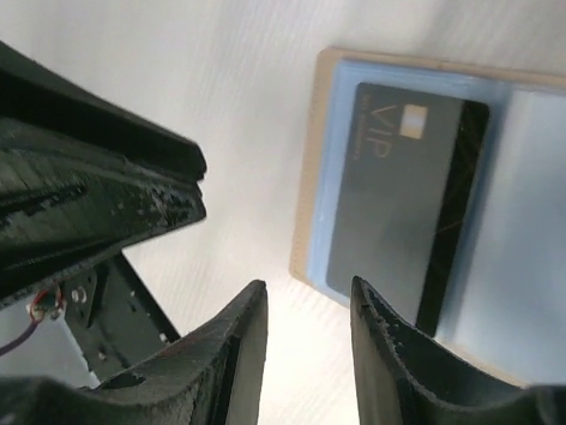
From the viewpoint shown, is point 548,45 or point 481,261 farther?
point 481,261

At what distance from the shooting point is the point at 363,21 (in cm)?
18.3

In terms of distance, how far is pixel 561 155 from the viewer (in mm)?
138

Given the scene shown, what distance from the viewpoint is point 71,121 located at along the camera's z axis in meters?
0.154

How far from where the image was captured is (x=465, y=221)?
157mm

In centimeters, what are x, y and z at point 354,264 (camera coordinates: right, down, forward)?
(3.0, 2.2, 19.7)

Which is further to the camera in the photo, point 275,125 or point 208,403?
point 275,125

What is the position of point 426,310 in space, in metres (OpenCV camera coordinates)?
(0.053, 0.036, 0.170)

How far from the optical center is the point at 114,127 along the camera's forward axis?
15.8cm

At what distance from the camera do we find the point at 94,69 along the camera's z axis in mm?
349

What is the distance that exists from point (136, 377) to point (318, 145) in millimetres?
148

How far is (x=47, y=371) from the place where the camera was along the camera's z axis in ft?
1.657

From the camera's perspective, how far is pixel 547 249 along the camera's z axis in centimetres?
14.4

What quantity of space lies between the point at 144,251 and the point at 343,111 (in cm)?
19.7

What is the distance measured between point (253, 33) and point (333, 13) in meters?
0.049

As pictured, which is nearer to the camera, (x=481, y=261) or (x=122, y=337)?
(x=481, y=261)

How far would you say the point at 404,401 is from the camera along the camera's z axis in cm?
6.3

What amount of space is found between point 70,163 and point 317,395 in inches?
6.34

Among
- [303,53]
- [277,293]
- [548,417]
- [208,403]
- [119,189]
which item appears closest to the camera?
[548,417]

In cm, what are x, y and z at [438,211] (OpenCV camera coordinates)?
(5.5, 0.0, 16.3)

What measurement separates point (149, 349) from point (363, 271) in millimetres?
212

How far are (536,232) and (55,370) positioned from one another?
1.595 ft

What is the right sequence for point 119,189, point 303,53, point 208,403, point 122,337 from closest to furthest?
point 208,403
point 119,189
point 303,53
point 122,337
